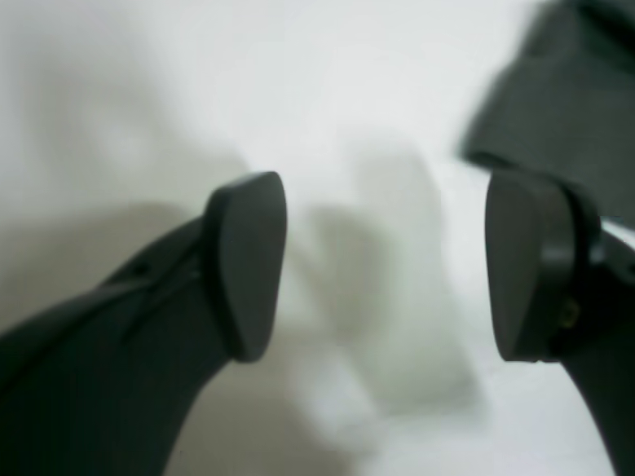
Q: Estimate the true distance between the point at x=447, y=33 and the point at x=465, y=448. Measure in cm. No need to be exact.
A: 14
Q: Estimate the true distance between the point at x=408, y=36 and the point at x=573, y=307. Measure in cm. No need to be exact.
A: 12
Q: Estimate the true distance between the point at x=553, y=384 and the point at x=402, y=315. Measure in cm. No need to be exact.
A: 5
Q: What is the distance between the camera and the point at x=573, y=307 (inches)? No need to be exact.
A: 3
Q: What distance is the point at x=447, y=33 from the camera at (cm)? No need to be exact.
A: 15
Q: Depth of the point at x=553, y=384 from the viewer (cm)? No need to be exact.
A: 13
